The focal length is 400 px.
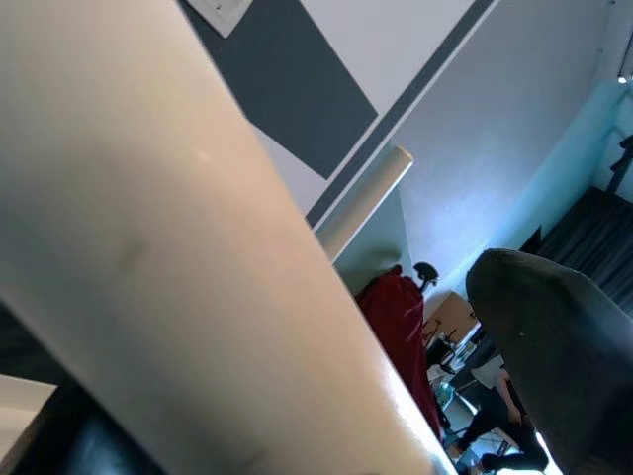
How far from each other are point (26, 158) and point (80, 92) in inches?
0.45

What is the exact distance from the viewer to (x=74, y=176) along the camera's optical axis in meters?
0.049

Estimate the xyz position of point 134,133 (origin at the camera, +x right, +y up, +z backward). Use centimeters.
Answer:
(-2.5, 1.4, -5.2)

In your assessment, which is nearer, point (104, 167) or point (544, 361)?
point (104, 167)

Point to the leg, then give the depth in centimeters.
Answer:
(178, 247), 5.5 centimeters

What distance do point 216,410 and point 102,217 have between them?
0.031 m

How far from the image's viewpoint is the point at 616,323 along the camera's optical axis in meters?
0.062

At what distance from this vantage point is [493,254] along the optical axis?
0.089m

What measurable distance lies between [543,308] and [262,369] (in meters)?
0.050

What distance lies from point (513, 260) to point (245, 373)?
0.059 m

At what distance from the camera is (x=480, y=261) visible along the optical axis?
3.65 inches

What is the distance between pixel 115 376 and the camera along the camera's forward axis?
0.183 ft

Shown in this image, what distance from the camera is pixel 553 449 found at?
7.1cm

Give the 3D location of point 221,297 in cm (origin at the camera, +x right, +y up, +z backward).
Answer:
(-1.5, -0.9, -5.9)

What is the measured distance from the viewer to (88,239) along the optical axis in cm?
5.2

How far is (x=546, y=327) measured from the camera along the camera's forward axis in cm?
7.0
